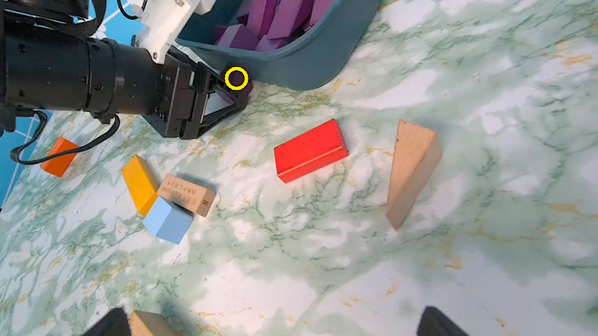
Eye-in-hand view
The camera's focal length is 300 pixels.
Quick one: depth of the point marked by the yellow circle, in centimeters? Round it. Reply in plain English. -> In camera coordinates, the point marked by the yellow circle has a depth of 33 centimetres.
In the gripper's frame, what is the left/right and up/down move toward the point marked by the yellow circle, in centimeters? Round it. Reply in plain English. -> The end effector points straight at the point marked by the yellow circle after shifting 3 centimetres left and 1 centimetre up.
